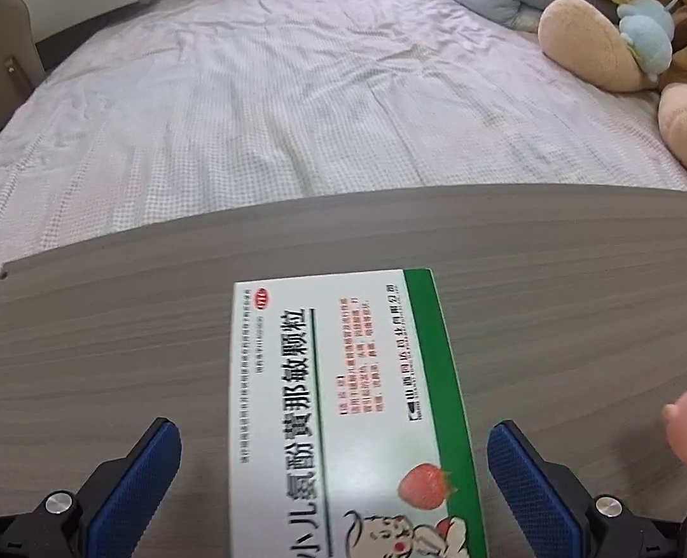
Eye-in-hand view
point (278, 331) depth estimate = 13.7 cm
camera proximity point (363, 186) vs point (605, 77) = point (363, 186)
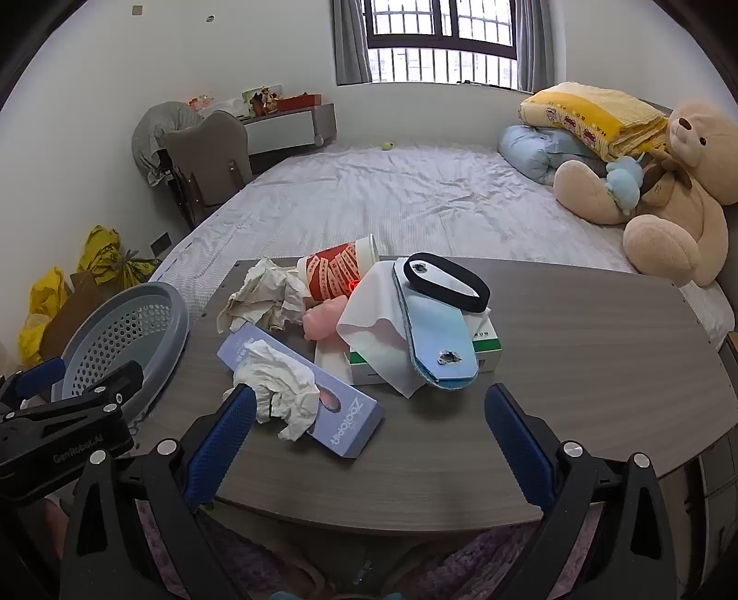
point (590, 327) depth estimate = 25.7 cm
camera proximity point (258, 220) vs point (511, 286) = point (511, 286)
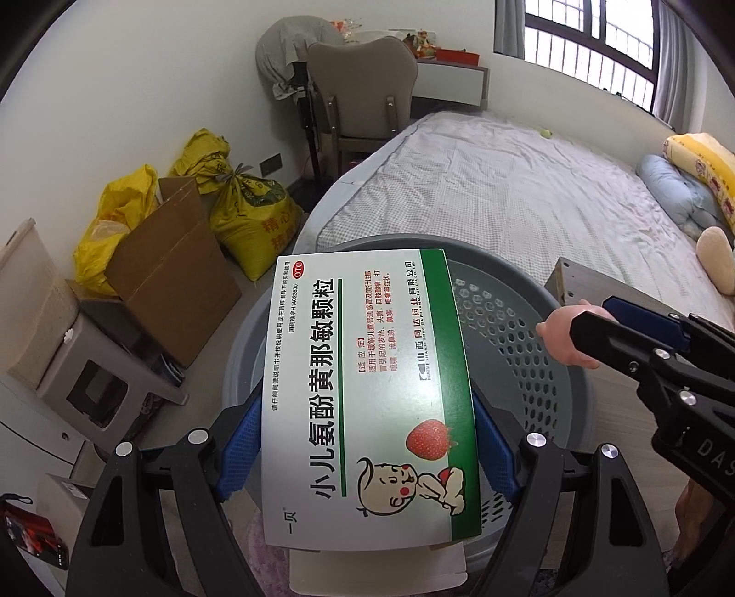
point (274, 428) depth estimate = 9.0 cm
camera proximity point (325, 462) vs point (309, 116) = point (325, 462)
